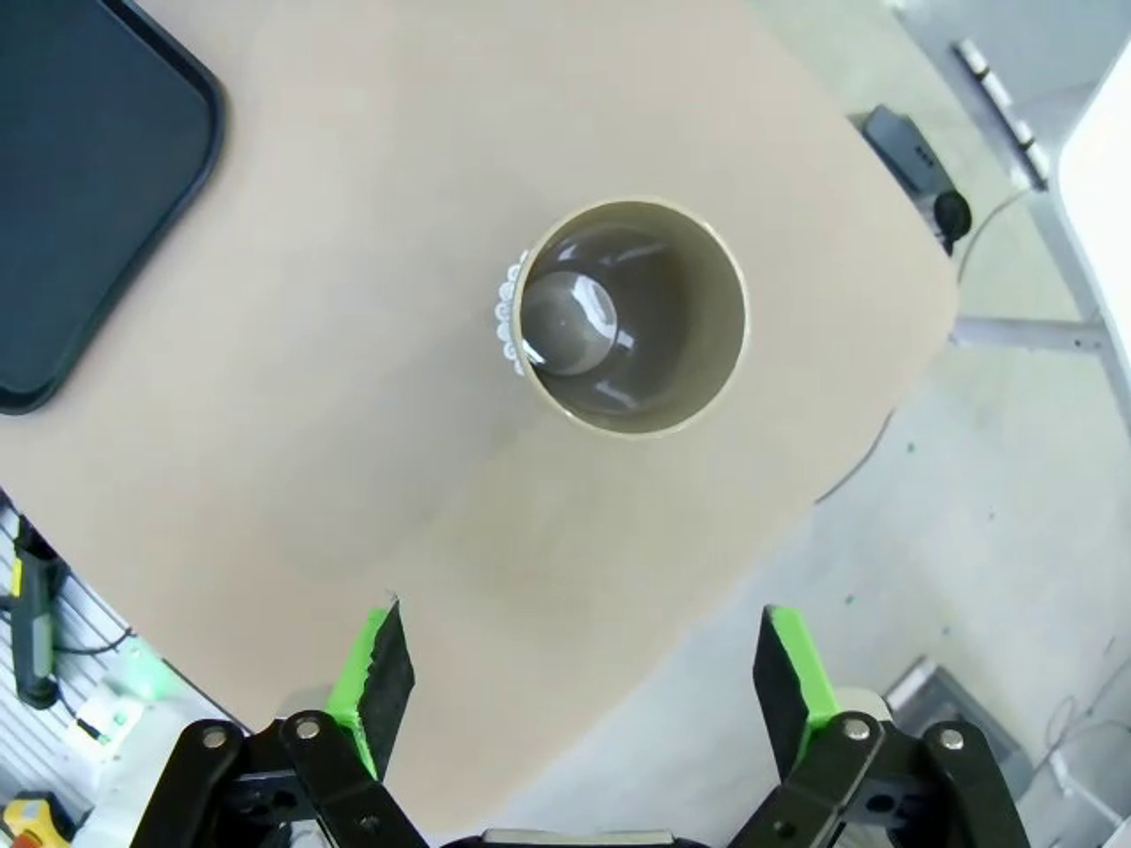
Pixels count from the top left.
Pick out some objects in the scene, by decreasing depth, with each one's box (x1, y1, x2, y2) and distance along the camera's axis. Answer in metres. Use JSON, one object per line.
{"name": "gray electronic device", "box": [857, 104, 972, 254], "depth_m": 0.884}
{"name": "black power tool", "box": [0, 516, 69, 710], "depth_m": 0.433}
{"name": "black tray", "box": [0, 0, 224, 413], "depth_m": 0.298}

